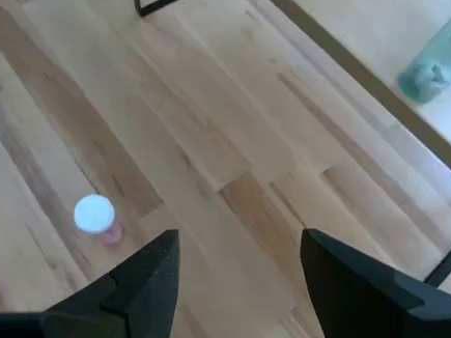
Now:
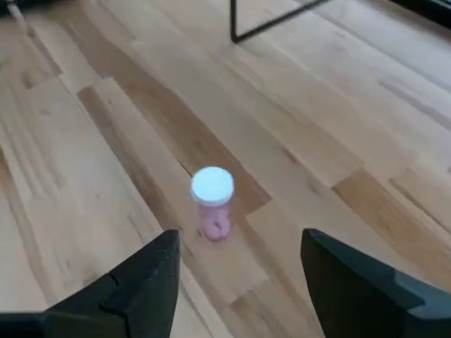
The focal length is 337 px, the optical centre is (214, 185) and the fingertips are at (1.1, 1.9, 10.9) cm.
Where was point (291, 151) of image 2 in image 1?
[187, 153]
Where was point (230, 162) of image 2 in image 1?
[127, 163]
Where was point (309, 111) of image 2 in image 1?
[209, 107]
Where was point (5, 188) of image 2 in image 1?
out of view
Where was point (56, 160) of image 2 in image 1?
out of view
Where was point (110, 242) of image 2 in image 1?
[6, 250]
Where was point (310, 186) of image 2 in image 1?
[199, 189]
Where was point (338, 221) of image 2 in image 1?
[220, 224]
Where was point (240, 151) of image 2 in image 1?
[137, 151]
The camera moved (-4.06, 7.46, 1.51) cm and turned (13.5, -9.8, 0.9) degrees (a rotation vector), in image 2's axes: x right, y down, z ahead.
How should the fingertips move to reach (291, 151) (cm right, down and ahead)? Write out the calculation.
In image 1: (187, 153)
Lens distortion: small
With the camera's turn undone = (187, 153) rotated by (-13.5, 9.8, -0.9) degrees = (245, 233)
Parallax in y = 233 - 151 = 82 px
Pixels from centre = 233 - 185 = 48 px
Depth = (focal length * move down - pixels from centre * move ahead) / parallax = (337 * 7.46 - 48 * 1.51) / 82 = (2514.02 - 72.48) / 82 = 2441.54 / 82 = 29.8 cm
Right of the camera = (x - centre x) * depth / focal length = (291 - 214) * 29.8 / 337 = 6.8 cm
Down from the camera = (y - centre y) * depth / focal length = (151 - 185) * 29.8 / 337 = -3.0 cm
From the fingertips = (right, down, depth) - fingertips = (6.8, -3.0, 29.8) - (1.1, 1.9, 10.9) = (5.7, -4.9, 18.9) cm
Between the fingers? no
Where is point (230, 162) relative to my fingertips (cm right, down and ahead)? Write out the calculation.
In image 1: (127, 163)
Lens distortion: small
With the camera's turn undone = (127, 163) rotated by (-13.5, 9.8, -0.9) degrees = (186, 244)
Parallax in y = 244 - 162 = 82 px
Pixels from centre = 244 - 185 = 59 px
Depth = (focal length * move down - pixels from centre * move ahead) / parallax = (337 * 7.46 - 59 * 1.51) / 82 = (2514.02 - 89.09) / 82 = 2424.93 / 82 = 29.6 cm
Right of the camera = (x - centre x) * depth / focal length = (230 - 214) * 29.6 / 337 = 1.4 cm
Down from the camera = (y - centre y) * depth / focal length = (162 - 185) * 29.6 / 337 = -2.0 cm
From the fingertips = (right, down, depth) - fingertips = (1.4, -2.0, 29.6) - (1.1, 1.9, 10.9) = (0.3, -3.9, 18.7) cm
Between the fingers? no
